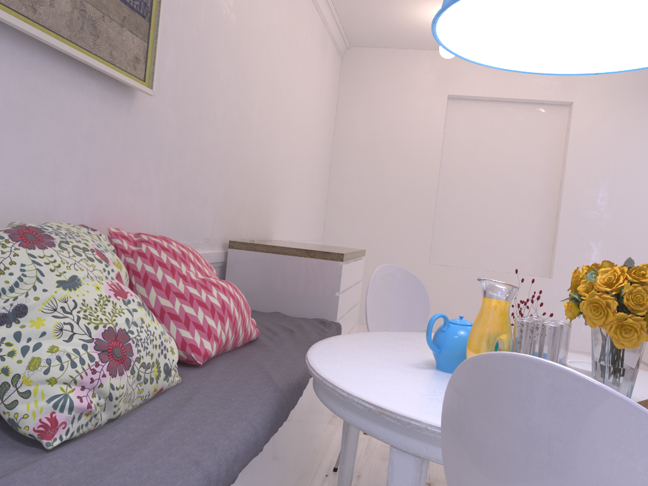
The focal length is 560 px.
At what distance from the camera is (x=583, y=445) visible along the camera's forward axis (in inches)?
25.3

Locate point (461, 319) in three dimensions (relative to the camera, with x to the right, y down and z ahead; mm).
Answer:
(368, 205, 1499)

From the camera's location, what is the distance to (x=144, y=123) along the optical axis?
2197mm

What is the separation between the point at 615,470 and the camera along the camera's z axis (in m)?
0.62

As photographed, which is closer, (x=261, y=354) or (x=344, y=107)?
(x=261, y=354)

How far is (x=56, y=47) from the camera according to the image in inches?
62.2

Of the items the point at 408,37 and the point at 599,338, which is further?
the point at 408,37

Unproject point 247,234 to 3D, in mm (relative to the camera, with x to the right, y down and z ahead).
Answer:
(-489, -54, 3570)

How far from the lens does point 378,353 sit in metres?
1.61

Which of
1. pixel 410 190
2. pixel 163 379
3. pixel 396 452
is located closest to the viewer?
pixel 396 452

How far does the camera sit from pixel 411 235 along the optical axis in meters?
5.92

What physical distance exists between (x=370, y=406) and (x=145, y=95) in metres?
1.59

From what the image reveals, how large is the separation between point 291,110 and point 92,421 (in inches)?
134

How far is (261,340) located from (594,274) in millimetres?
1365

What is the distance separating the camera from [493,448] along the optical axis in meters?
0.75

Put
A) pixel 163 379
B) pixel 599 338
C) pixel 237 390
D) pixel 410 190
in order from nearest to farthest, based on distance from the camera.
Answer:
1. pixel 599 338
2. pixel 163 379
3. pixel 237 390
4. pixel 410 190

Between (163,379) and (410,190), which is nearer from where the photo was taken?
(163,379)

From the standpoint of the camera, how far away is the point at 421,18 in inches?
199

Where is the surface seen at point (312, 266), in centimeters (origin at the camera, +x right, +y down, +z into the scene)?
(-6, 13, 305)

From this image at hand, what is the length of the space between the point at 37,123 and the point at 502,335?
1.40 metres

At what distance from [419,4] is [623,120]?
7.95 ft

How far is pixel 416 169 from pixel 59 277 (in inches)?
196

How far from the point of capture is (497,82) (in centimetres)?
574
